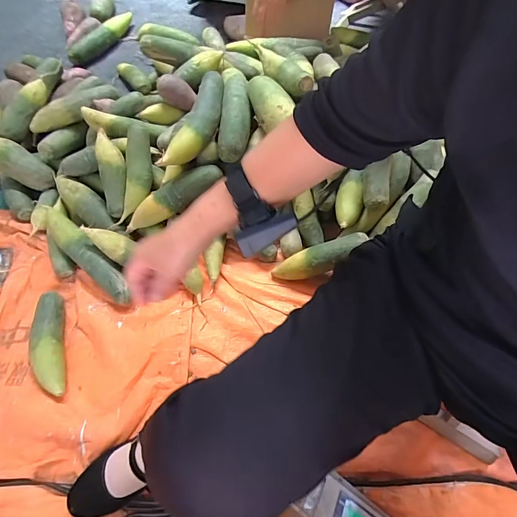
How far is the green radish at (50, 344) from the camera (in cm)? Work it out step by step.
Endpoints: (50, 291), (51, 395)
Real size ≈ 20.6 cm
Size in pixels = √((51 - 50)² + (395 - 291)²) = 104 px
Focal length ≈ 350 px
Distance from the camera = focal length × real size / size in pixels = 350 × 20.6 / 104 = 69.3 cm
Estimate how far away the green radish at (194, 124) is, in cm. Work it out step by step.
Endpoints: (218, 72), (169, 166)
Real size ≈ 22.0 cm
Size in pixels = √((218 - 169)² + (166 - 72)²) = 106 px
Distance from the camera = focal length × real size / size in pixels = 350 × 22.0 / 106 = 72.6 cm
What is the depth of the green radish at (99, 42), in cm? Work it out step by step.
Endpoints: (70, 61), (132, 16)
Real size ≈ 24.1 cm
Size in pixels = √((132 - 70)² + (61 - 16)²) = 77 px
Distance from the camera = focal length × real size / size in pixels = 350 × 24.1 / 77 = 109.5 cm
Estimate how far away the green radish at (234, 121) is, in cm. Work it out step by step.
Endpoints: (237, 70), (231, 163)
Real size ≈ 20.8 cm
Size in pixels = √((237 - 231)² + (163 - 70)²) = 93 px
Distance from the camera = focal length × real size / size in pixels = 350 × 20.8 / 93 = 78.3 cm
